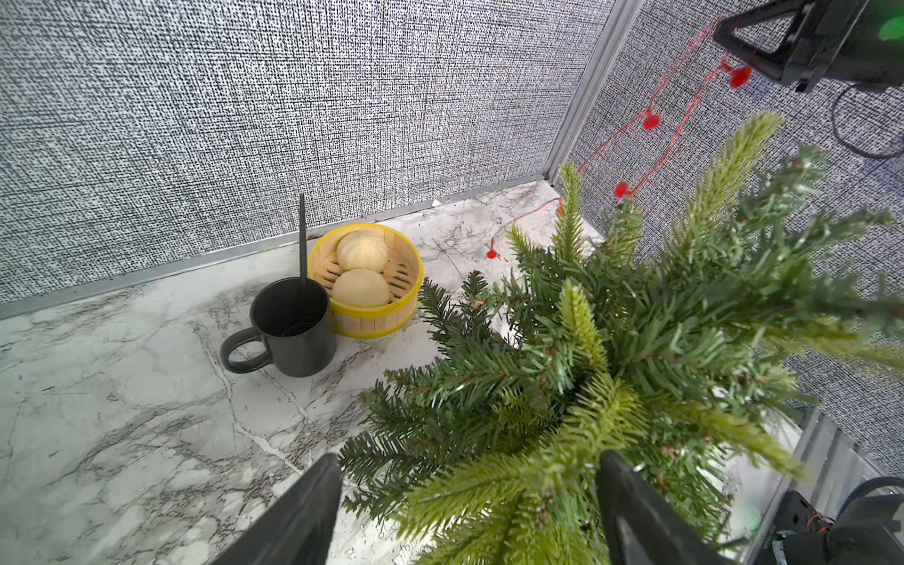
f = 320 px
the yellow-rimmed basket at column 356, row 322 horizontal side vs hand = Left
TCP approach distance the yellow-rimmed basket = 0.30 m
the black mug left-right relation to gripper = Left
